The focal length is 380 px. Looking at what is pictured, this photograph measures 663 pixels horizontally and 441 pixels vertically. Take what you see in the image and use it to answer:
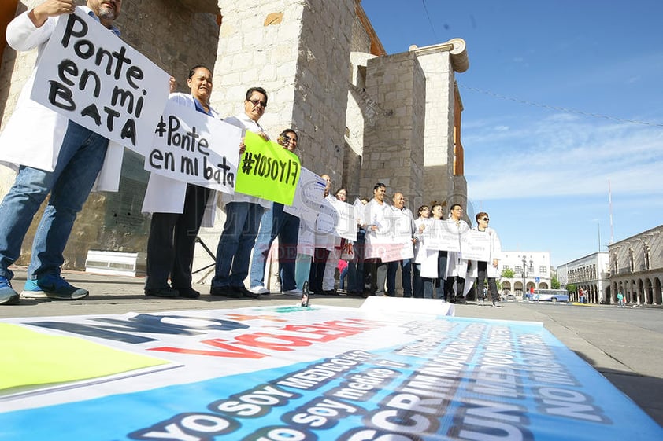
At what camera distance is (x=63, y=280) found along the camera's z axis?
8.32 ft

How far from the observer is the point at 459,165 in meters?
21.7

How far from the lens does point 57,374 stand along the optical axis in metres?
0.78

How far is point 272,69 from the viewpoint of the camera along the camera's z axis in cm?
590

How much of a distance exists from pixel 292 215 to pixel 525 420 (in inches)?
174

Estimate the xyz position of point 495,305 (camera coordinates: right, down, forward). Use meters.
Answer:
(2.78, 1.44, 6.44)

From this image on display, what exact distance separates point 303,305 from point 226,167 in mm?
1550

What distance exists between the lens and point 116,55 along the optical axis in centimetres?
267

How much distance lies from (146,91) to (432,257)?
5.24 m

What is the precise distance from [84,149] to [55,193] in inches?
13.5

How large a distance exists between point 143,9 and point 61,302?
775cm

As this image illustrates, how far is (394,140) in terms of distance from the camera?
11945 mm

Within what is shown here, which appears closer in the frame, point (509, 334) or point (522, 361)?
point (522, 361)

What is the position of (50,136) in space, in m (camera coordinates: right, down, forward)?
(-1.68, -0.50, 2.27)

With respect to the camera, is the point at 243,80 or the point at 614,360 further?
the point at 243,80

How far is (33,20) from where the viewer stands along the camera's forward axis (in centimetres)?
221

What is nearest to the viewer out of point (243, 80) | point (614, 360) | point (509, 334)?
point (614, 360)

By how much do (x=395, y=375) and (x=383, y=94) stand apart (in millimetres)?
12432

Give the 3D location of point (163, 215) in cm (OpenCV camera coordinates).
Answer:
(-143, -4, 324)

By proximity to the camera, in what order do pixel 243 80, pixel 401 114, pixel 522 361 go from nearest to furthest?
pixel 522 361 < pixel 243 80 < pixel 401 114

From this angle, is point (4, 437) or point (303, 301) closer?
point (4, 437)

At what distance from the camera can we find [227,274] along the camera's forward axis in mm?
3934

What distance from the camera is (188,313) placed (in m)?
2.04
